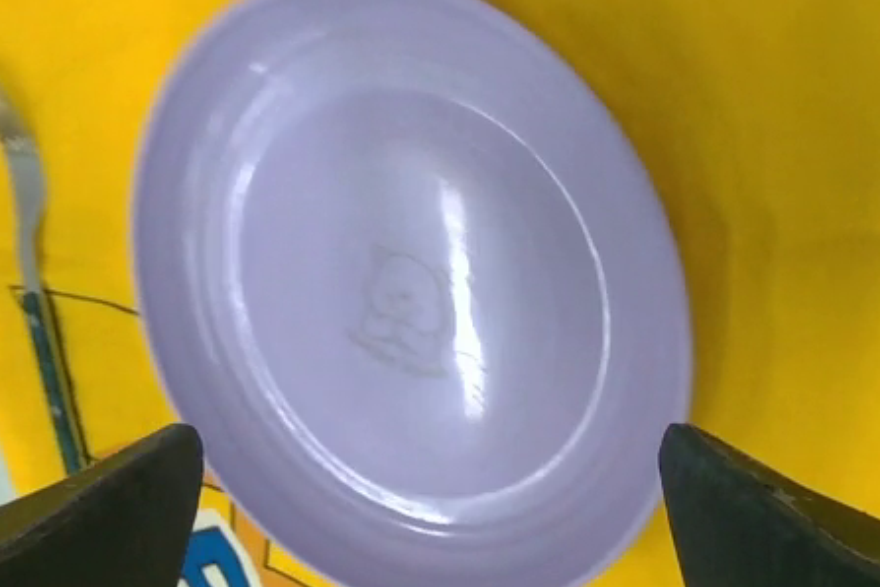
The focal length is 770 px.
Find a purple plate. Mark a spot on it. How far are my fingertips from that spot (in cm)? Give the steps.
Where the fingertips would meet: at (429, 438), depth: about 14.9 cm
Purple plate: at (412, 288), depth: about 25.0 cm
Ahead = object depth - fingertip depth = 25.0 - 14.9 = 10.1 cm
Right of the fingertips: about -0.8 cm
Down from the fingertips: about -3.5 cm
Total distance = sqrt(ahead^2 + right^2 + down^2) = sqrt(10.1^2 + (-0.8)^2 + (-3.5)^2) = 10.7 cm
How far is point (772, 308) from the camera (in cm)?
19.8
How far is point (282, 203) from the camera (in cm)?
26.4
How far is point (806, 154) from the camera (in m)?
0.183
